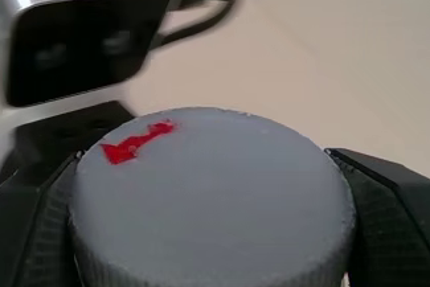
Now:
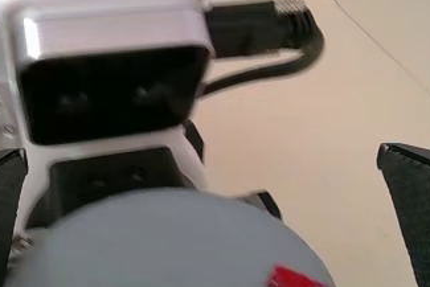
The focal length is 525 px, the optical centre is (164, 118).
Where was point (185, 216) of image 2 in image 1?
moved
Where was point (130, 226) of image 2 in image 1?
moved
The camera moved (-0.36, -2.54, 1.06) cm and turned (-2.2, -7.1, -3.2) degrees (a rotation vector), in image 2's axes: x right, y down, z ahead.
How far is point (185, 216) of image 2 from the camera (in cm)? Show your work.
Match in image 1: it moved, so can't triangulate
Estimated depth ≈ 8.5 cm
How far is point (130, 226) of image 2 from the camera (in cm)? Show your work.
Match in image 1: it moved, so can't triangulate
Estimated depth ≈ 8.4 cm
